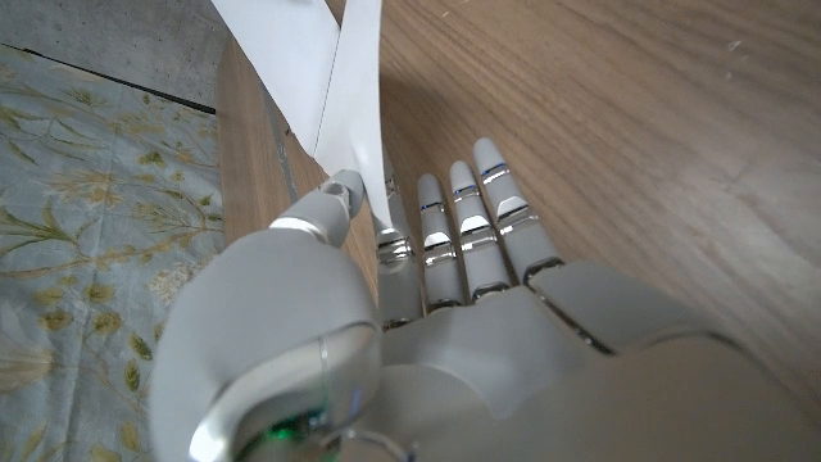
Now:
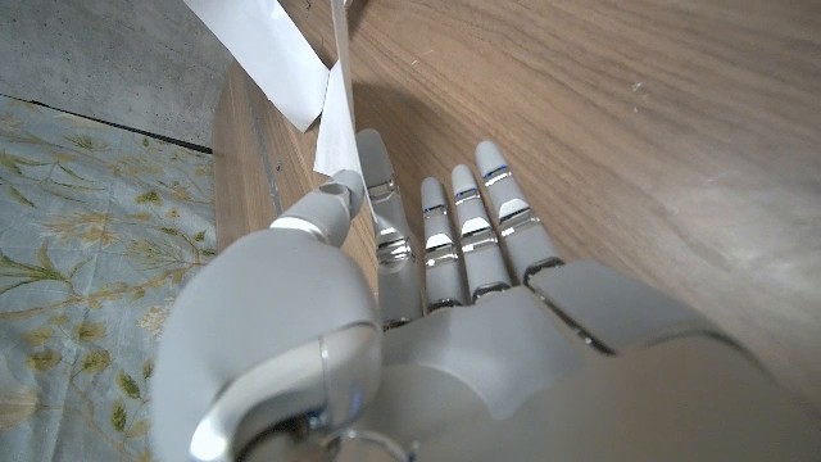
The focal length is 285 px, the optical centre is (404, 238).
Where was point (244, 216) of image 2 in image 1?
[251, 182]
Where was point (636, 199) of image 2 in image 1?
[719, 183]
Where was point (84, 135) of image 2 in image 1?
[81, 89]
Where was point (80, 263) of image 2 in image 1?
[85, 224]
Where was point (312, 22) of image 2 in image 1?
out of view
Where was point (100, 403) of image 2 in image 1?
[114, 363]
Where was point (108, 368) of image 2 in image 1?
[119, 330]
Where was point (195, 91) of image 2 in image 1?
[196, 45]
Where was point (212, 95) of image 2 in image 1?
[214, 50]
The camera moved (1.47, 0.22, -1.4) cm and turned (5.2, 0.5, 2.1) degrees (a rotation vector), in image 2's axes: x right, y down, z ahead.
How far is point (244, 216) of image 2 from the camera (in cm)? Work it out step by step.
Same point in image 1: (251, 182)
Lens distortion: small
Corrected for the turn = (251, 182) rotated by (-5.2, -0.5, -2.1) degrees = (248, 214)
Shift in x = 248 − 244 = 4 px, too small to triangulate
Estimated depth ≈ 51.9 cm
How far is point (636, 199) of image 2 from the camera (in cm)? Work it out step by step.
Same point in image 1: (719, 183)
Lens distortion: small
Corrected for the turn = (719, 183) rotated by (-5.2, -0.5, -2.1) degrees = (707, 199)
Shift in x = 707 − 636 = 71 px
Pixels from centre = 707 − 404 = 303 px
Depth = (focal length × move right − pixels from centre × move ahead) ÷ shift = (285 × 1.47 − 303 × (-1.4)) ÷ 71 = (418.95 − (-424.2)) ÷ 71 = 843.15 ÷ 71 = 11.9 cm
